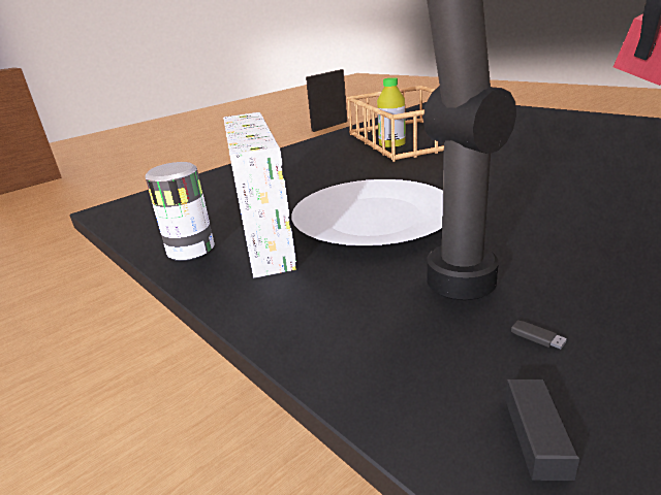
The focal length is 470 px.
Of the box @ (260,194) and the block @ (541,431), the more distant from the viewpoint is the box.
Seen from the camera, the plug @ (538,334) lies at a depth of 17.1 in.
In camera coordinates, pixel (281,374) has a depth of 16.9 in.
Along the optical axis, pixel (341,476) is offset behind pixel (240,160) by 19.4 in.
